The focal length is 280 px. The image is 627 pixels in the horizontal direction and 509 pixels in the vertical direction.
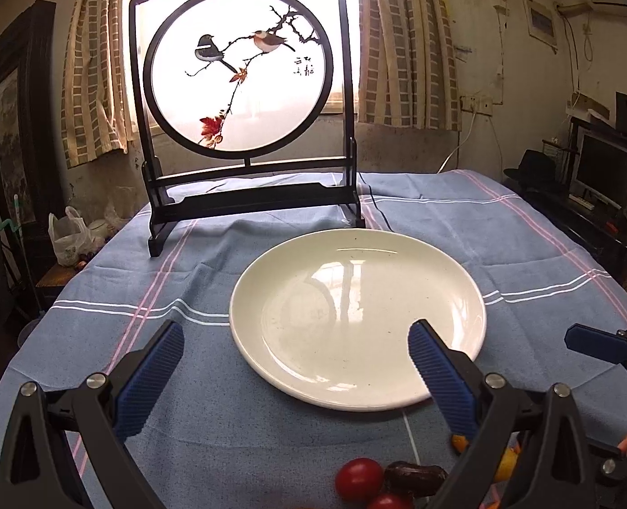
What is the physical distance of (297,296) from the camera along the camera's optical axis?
12.08 inches

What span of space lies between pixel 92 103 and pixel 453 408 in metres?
1.29

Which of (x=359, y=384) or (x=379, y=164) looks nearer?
(x=359, y=384)

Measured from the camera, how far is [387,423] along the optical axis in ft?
0.60

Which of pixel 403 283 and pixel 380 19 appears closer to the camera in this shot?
pixel 403 283

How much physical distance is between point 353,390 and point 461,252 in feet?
0.94

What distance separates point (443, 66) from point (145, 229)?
109.9cm

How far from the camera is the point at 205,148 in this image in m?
0.39

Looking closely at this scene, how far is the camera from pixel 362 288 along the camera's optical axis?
1.030 ft

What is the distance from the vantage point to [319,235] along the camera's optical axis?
37.0 centimetres

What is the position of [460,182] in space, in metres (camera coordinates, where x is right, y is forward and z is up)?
(0.389, 0.639, 0.185)

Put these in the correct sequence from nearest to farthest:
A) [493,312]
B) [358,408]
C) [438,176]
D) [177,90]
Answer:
[358,408], [493,312], [177,90], [438,176]

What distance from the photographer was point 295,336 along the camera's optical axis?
25.7 centimetres

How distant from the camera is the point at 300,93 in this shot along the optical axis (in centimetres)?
38.4

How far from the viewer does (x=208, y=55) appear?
31.7 cm

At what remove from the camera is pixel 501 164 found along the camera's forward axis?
43.82 inches

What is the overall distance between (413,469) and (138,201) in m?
1.36

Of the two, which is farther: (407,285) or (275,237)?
(275,237)

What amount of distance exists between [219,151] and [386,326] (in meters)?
0.35

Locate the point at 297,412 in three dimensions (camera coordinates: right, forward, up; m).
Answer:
(-0.011, 0.193, -0.124)

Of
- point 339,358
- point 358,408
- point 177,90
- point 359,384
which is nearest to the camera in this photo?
point 358,408

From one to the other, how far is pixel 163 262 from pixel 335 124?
0.92 m

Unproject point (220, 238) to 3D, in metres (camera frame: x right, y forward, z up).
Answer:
(-0.149, 0.427, 0.026)
